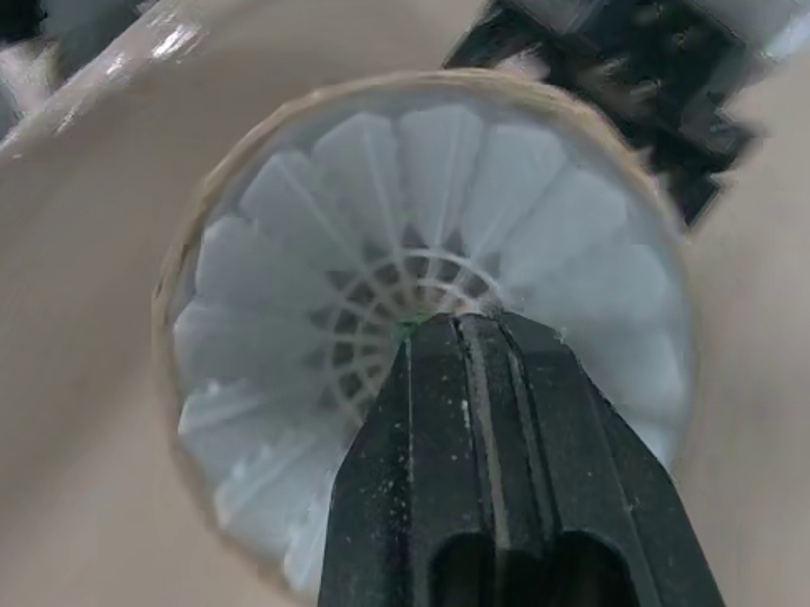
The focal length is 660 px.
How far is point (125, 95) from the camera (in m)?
0.247
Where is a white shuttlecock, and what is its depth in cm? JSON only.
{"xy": [368, 236], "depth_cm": 10.7}
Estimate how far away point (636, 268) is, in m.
0.101
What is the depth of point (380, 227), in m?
0.107
